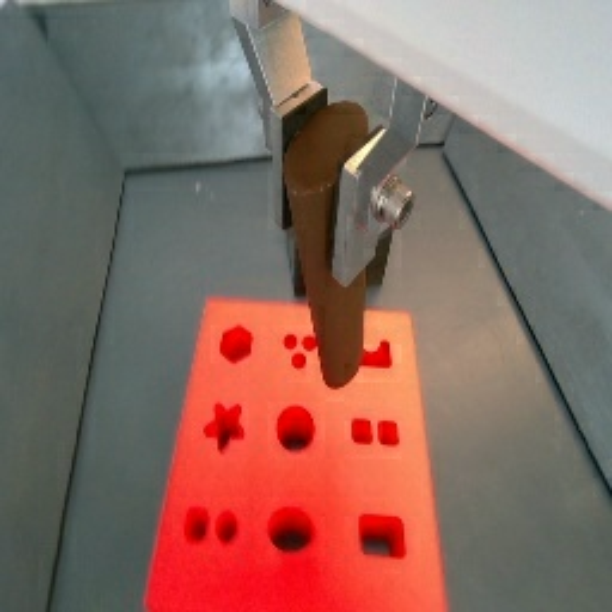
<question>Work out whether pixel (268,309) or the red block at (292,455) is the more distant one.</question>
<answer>Pixel (268,309).</answer>
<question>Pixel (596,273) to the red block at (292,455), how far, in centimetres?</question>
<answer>37.6 centimetres.</answer>
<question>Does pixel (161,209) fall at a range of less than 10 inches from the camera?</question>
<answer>No.</answer>
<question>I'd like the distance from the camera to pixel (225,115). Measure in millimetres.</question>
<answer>616 millimetres.</answer>
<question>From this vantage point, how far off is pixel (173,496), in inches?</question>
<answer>12.6 inches.</answer>
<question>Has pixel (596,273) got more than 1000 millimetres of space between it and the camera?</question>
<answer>No.</answer>
